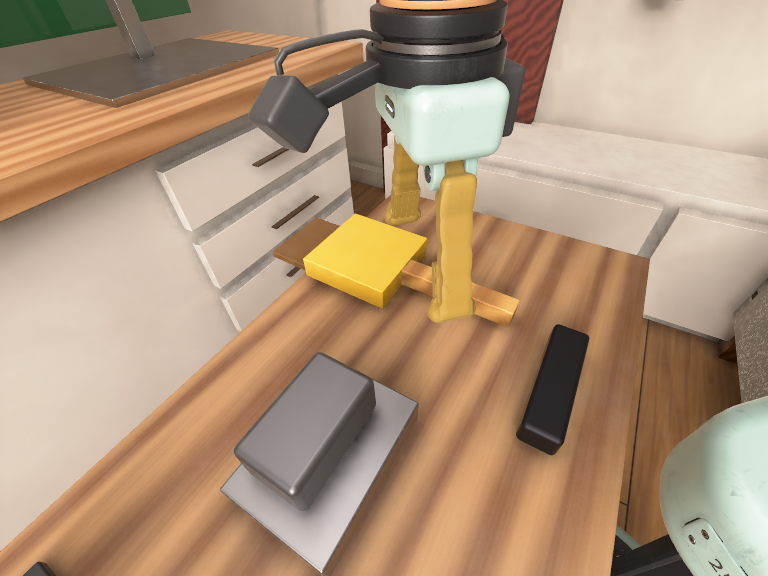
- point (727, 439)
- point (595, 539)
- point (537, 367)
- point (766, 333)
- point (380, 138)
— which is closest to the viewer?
point (727, 439)

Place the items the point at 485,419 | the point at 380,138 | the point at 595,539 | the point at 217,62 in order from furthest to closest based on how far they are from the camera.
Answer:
the point at 380,138, the point at 217,62, the point at 485,419, the point at 595,539

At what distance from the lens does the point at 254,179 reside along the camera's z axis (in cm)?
89.7

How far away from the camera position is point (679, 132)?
4.471 ft

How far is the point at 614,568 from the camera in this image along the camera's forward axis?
629 mm

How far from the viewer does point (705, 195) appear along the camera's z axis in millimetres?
1086

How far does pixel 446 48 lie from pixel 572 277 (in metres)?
0.39

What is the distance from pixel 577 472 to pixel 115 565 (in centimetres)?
36.7

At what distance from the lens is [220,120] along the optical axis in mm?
728

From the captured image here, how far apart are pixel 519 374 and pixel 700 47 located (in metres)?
1.52

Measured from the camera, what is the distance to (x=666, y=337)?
1.35 meters

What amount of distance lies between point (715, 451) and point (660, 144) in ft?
5.08

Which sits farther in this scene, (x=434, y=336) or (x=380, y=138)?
(x=380, y=138)

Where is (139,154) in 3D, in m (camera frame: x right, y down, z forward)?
(-0.423, -0.231, 0.621)

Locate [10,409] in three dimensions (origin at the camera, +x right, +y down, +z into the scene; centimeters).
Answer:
(-66.3, 21.6, 63.8)

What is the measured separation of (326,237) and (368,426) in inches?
12.04

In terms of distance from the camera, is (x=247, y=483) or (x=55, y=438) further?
(x=55, y=438)

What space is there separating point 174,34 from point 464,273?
1.60m

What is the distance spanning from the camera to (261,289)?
1.06 m

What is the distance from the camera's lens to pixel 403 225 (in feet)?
1.85

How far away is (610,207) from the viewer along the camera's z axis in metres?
1.18

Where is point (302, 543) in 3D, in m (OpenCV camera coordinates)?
(-0.056, 0.176, 0.247)

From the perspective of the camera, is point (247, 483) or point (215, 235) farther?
point (215, 235)
